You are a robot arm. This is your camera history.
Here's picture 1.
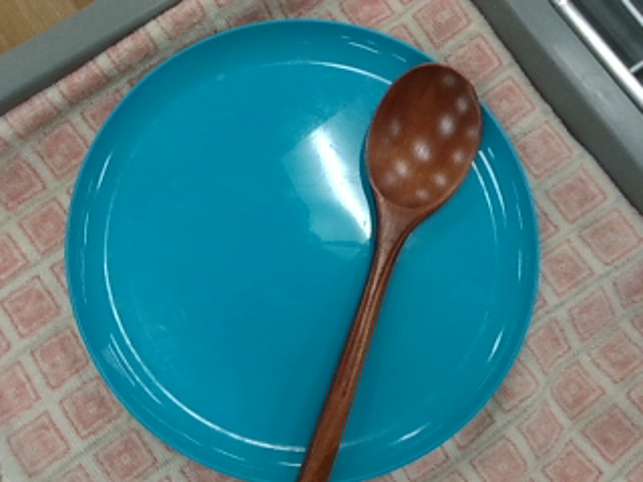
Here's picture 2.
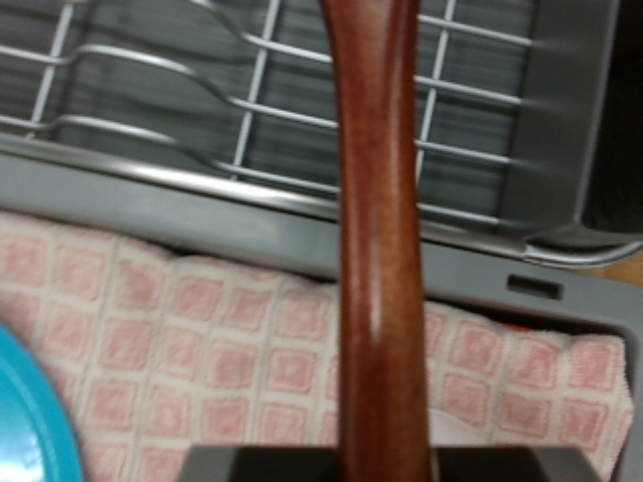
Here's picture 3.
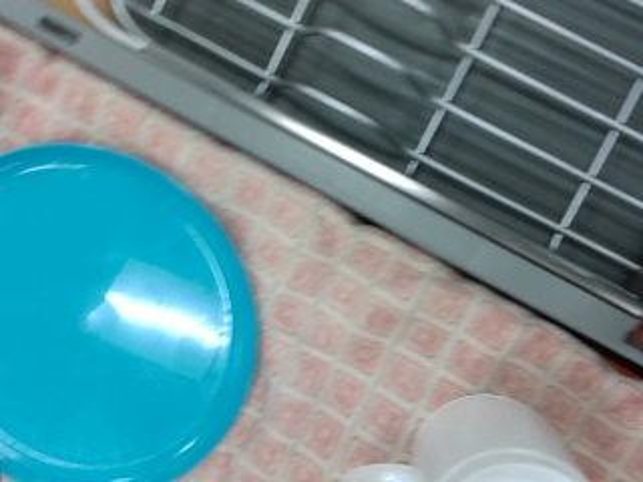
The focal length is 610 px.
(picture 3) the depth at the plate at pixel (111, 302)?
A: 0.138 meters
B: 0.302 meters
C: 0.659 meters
B
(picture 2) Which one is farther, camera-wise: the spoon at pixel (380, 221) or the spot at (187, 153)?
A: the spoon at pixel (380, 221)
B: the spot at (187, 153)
B
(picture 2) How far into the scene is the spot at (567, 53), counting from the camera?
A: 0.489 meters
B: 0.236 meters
B
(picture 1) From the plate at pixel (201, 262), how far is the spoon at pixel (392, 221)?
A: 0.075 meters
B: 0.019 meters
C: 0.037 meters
A
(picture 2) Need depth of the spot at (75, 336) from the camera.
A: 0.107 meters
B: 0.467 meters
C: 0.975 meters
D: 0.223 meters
D
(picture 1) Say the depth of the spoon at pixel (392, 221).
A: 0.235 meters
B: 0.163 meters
A
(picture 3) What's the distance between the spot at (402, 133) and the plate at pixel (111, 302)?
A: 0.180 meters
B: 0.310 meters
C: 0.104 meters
A
